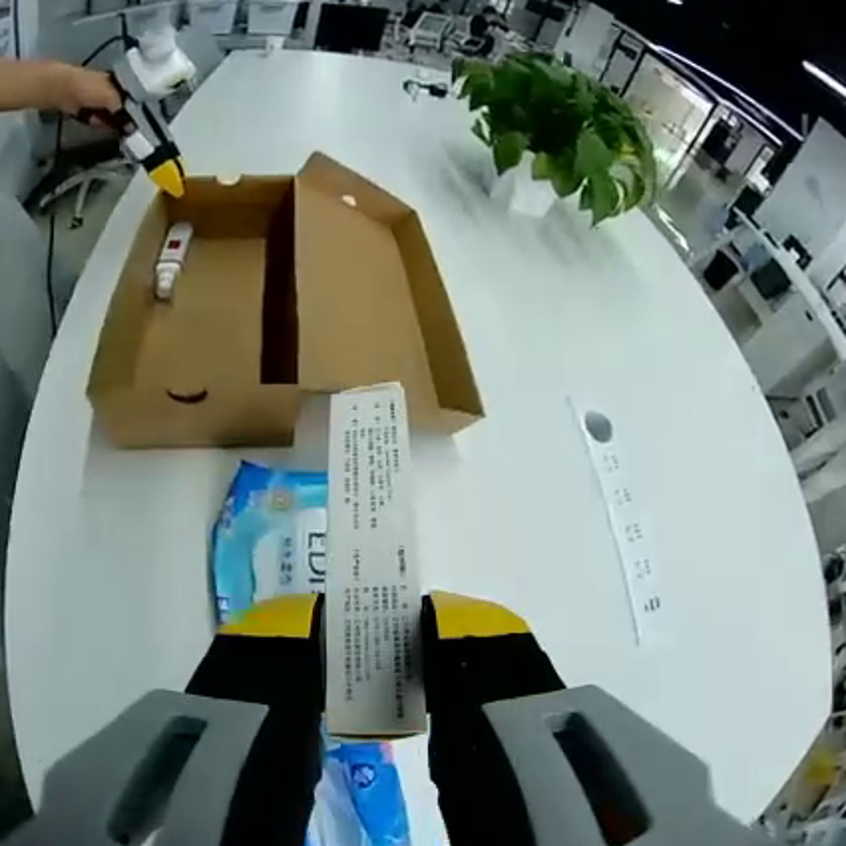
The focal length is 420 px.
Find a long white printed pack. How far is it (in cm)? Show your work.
Location: (373, 538)
Endpoints: (326, 565), (418, 559)
Apparent size = sqrt((418 - 326)^2 + (565 - 559)^2) = 92 px
Actual size ≈ 2.6 cm
Depth = focal length * actual size / apparent size = 420 * 2.6 / 92 = 11.9 cm
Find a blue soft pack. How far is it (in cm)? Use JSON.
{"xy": [257, 538], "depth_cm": 26.6}
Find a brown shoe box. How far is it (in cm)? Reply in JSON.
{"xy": [204, 329], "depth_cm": 38.5}
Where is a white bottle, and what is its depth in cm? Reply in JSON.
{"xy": [168, 255], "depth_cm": 39.0}
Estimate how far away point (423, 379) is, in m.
0.387
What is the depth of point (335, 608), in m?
0.105
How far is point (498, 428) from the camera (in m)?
0.400
